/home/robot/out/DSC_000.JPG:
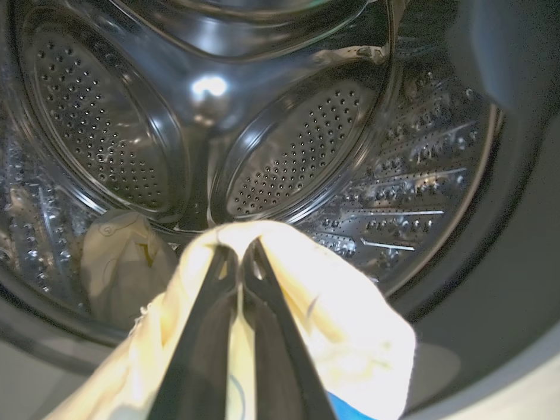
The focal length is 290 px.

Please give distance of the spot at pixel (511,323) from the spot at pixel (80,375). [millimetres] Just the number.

267

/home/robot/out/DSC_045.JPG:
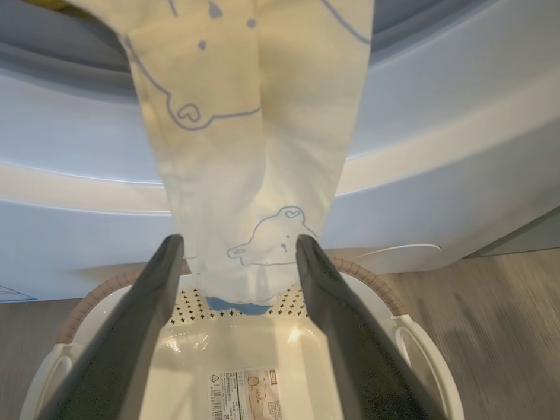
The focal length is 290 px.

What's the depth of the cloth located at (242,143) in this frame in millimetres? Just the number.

138

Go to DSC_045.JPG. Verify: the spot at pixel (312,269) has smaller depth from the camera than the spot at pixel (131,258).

Yes.

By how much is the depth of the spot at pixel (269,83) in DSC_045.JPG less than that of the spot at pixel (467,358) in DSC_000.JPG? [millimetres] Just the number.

50

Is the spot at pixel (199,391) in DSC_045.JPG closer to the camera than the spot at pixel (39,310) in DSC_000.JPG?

No.

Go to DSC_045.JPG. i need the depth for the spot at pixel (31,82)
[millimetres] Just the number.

112

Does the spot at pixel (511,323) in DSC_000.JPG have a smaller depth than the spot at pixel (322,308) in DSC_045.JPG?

No.

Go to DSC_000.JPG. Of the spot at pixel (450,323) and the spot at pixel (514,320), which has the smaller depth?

spot at pixel (514,320)

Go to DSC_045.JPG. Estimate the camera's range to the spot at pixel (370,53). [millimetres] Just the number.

130

